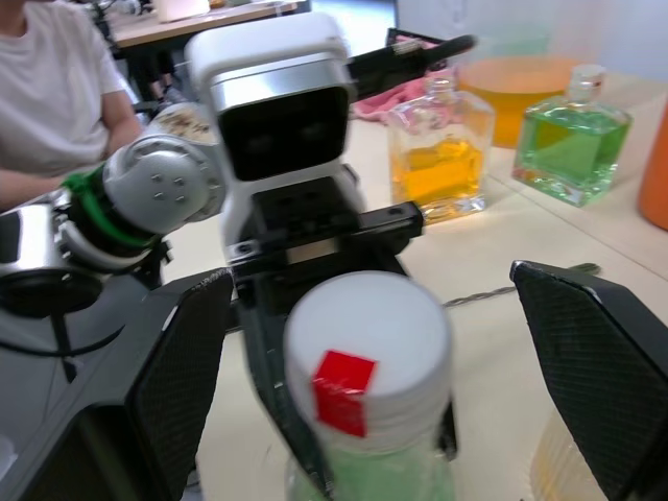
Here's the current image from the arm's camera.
- Is it the point at (590,240) or the point at (293,259) that's farther from the camera? Return JSON.
- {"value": "point at (590,240)"}
- Need depth of the point at (619,478) from the camera. [cm] No need to be exact. Return JSON.
- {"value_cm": 7}
- Can you tell how far the point at (167,273) is from the camera (cm)? No need to be exact. Return JSON.
- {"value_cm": 40}
- Which is the more faraway one, the point at (311,398) or the point at (595,97)? Return JSON.
- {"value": "point at (595,97)"}
- Please estimate how far the point at (619,478) lies from the point at (595,97). [cm] No need to be exact. Return JSON.
- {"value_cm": 43}
- Tell me how far into the scene the point at (505,236) sits, measured from the camera. [cm] No need to be exact. Return JSON.
- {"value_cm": 41}
- Work out how far the point at (293,259) is from the point at (311,398). [cm] No need to be exact. Return JSON.
- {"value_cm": 7}
